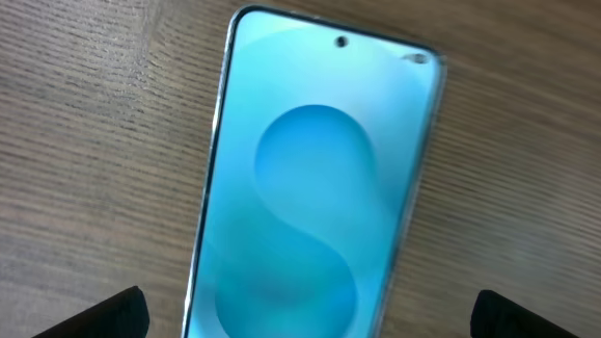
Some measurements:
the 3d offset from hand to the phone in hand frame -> 0.006 meters to the right, 0.053 meters up, 0.044 meters forward
